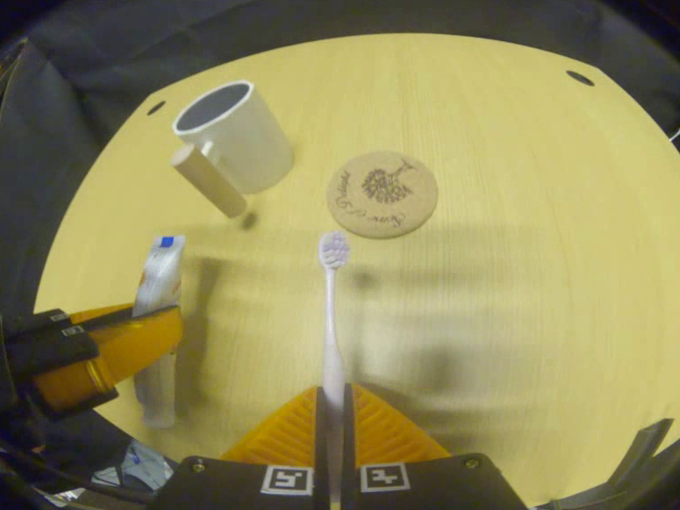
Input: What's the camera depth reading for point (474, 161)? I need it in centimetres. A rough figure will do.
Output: 25 centimetres.
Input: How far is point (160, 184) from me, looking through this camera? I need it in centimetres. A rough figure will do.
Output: 34 centimetres.
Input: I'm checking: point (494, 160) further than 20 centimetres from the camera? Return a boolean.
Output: True
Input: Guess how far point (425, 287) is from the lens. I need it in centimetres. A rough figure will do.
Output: 21 centimetres.
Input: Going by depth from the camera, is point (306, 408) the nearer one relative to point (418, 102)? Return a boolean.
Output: True
